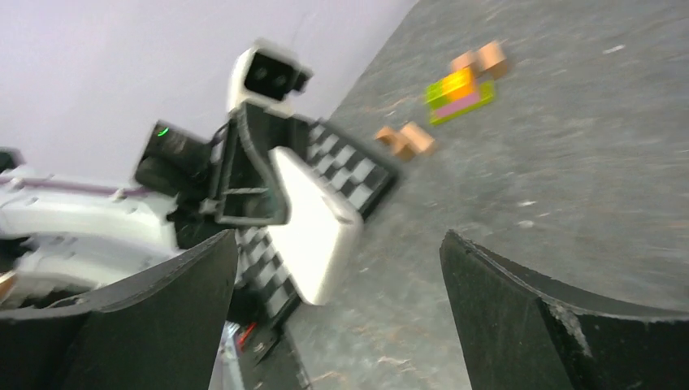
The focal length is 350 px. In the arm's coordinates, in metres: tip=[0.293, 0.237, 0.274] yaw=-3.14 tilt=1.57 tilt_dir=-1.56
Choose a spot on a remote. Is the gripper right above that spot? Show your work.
Remote: at (315, 225)
Going straight down, the gripper lands at: (541, 358)
Error right in the picture ≈ -0.029 m
Error up in the picture ≈ 0.024 m
Picture right, in the arm's axes = (cos(yaw), sin(yaw)) = (cos(-3.14), sin(-3.14)) = (-1.000, -0.002)
Picture up, in the arm's axes = (-sin(yaw), cos(yaw)) = (0.002, -1.000)
Move = error right × picture right + error up × picture up = -0.029 × (-1.000, -0.002) + 0.024 × (0.002, -1.000) = (0.029, -0.024) m
New position = tip + move = (0.293, 0.237) + (0.029, -0.024) = (0.322, 0.213) m
Length of the move = √(0.029² + (-0.024)²) = 0.038 m
Lined up (within 0.02 m)? 0.038 ≥ 0.02, so no
